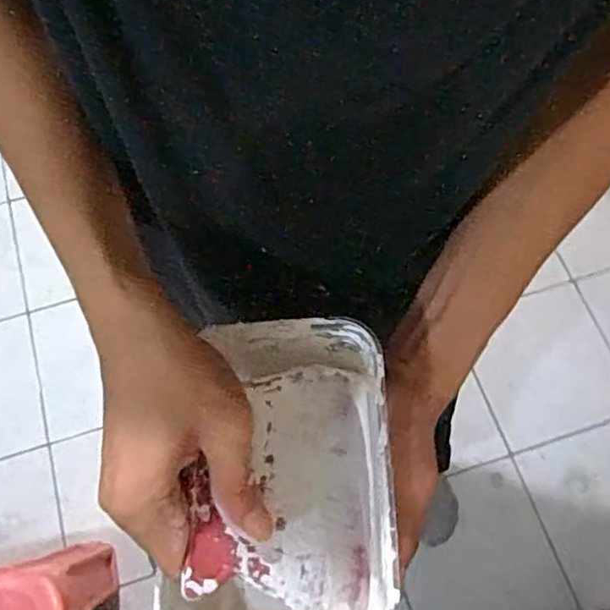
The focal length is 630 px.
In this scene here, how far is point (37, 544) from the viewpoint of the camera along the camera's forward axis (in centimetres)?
118.1

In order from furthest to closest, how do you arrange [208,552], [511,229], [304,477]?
1. [511,229]
2. [304,477]
3. [208,552]

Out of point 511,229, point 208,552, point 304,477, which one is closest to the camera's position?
point 208,552

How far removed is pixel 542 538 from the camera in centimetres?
130.6

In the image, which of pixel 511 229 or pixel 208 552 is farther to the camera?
pixel 511 229

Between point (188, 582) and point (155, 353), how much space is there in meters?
0.099

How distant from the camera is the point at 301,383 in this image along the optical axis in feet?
1.159

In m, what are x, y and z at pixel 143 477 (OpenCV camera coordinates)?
(-0.069, 0.071, 0.269)

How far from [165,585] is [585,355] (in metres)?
1.217

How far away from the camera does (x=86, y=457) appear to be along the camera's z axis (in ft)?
4.143

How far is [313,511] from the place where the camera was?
33.1cm

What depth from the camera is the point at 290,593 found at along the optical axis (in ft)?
1.013

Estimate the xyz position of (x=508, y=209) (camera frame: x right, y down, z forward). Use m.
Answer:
(0.120, -0.059, 0.383)

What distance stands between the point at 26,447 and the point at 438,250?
1.103 m

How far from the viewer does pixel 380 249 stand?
1.365ft

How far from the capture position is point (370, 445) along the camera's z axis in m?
0.362

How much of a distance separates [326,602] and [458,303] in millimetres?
177

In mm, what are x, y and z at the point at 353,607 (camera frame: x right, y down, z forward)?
(22, 146, 326)

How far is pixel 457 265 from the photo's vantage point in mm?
391

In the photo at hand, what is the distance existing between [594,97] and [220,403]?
0.272 meters

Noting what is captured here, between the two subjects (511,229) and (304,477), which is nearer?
(304,477)

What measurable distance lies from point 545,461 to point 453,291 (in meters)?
1.018
